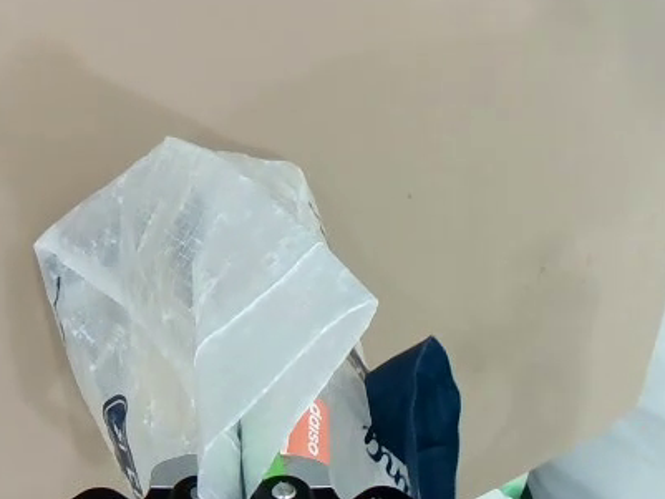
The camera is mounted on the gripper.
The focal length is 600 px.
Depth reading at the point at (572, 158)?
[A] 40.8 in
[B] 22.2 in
B
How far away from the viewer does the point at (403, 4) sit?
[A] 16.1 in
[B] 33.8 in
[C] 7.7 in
A
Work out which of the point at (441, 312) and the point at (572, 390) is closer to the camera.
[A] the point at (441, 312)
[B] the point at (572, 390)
A
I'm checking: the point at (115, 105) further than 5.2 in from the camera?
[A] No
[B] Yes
B
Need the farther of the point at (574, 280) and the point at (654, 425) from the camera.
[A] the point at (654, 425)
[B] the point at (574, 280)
A
